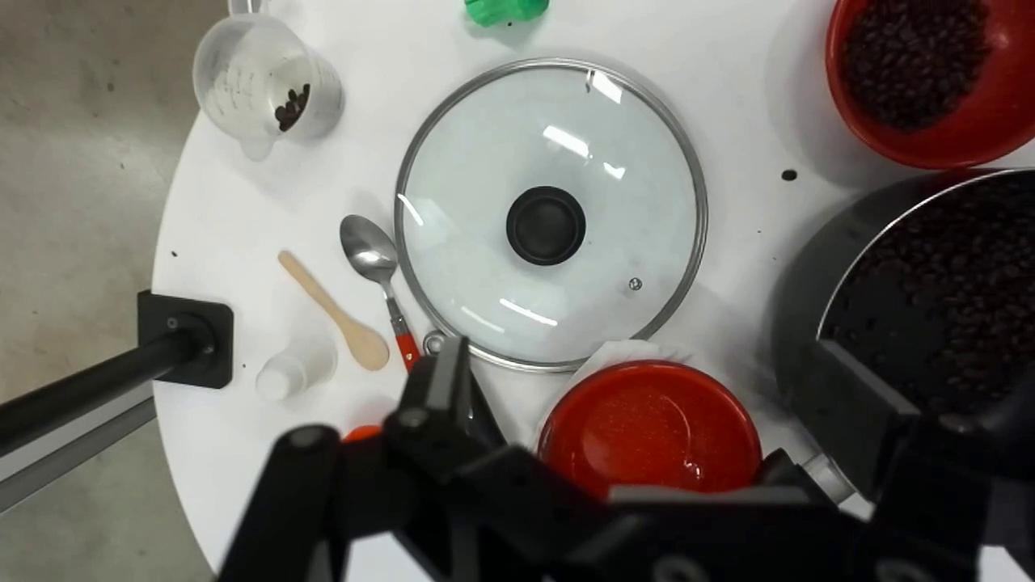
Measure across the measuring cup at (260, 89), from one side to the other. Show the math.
Actual span ~ 8.8 cm
Opposite edges: (222, 129), (304, 44)
Apparent span = sqrt((304 - 222)**2 + (129 - 44)**2) = 118 px
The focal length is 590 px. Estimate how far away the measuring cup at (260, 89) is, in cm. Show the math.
Distance = focal length * actual span / apparent span = 590 * 8.8 / 118 = 44.0 cm
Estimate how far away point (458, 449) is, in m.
0.11
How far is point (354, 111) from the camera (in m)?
0.48
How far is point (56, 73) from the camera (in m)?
1.25
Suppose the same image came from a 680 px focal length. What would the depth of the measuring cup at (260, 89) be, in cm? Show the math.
Distance = focal length * actual span / apparent span = 680 * 8.8 / 118 = 50.7 cm
